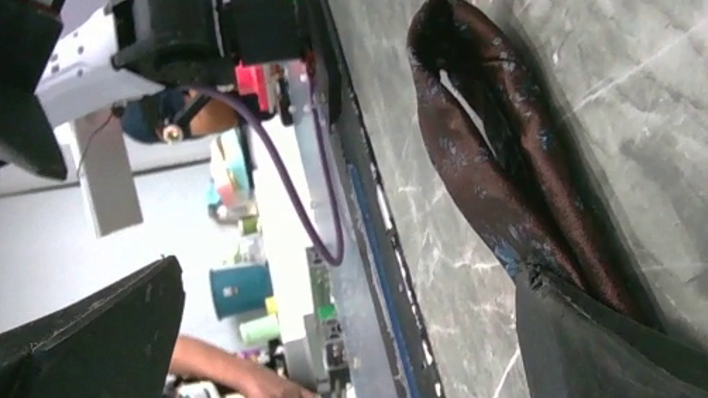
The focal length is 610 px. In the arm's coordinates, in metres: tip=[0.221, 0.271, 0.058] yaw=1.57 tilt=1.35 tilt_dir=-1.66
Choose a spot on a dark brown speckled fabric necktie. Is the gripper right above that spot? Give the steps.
Dark brown speckled fabric necktie: pixel (505, 172)
Spot straight below the gripper: (485, 249)
Error right in the image ≈ -0.003 m
Error up in the image ≈ 0.022 m
Image right, in the arm's axes = (cos(yaw), sin(yaw)) = (cos(1.57), sin(1.57)) = (0.001, 1.000)
Image up, in the arm's axes = (-sin(yaw), cos(yaw)) = (-1.000, 0.001)
Move = error right · image right + error up · image up = -0.003 · (0.001, 1.000) + 0.022 · (-1.000, 0.001) = (-0.022, -0.003) m
Goal = tip + move = (0.221, 0.271) + (-0.022, -0.003) = (0.199, 0.268) m
Distance to move = √((-0.022)² + (-0.003)²) = 0.022 m
Lined up (within 0.02 m)? 0.022 ≥ 0.02, so no
